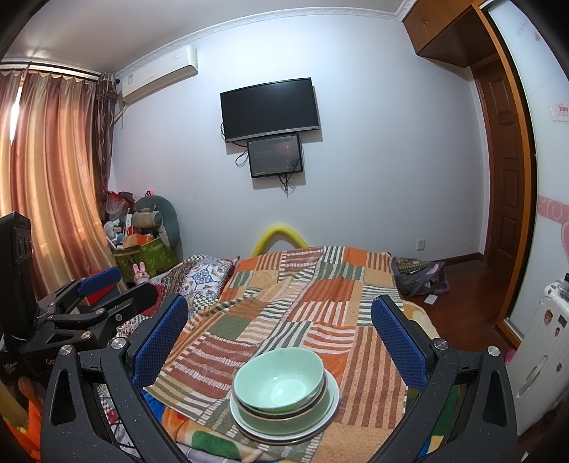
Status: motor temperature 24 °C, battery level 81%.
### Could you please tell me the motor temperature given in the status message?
24 °C

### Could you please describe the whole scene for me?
This is a bedroom with a bed covered in a patterned quilt, and a stack of bowls and plates sits on it. Two dark screens hang on the pale wall behind, with an air conditioner high up and orange-brown curtains to the left. Black gripper parts can be seen at the edges of the view, and there is a brown wooden door on the right.

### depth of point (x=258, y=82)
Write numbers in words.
One hundred forty-three centimetres.

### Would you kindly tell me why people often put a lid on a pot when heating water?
A lid keeps the heat in, so the water boils sooner.

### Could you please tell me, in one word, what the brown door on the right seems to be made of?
Wood

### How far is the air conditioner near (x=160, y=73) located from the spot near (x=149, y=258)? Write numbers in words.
One hundred sixty-three centimetres.

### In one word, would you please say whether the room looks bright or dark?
Bright

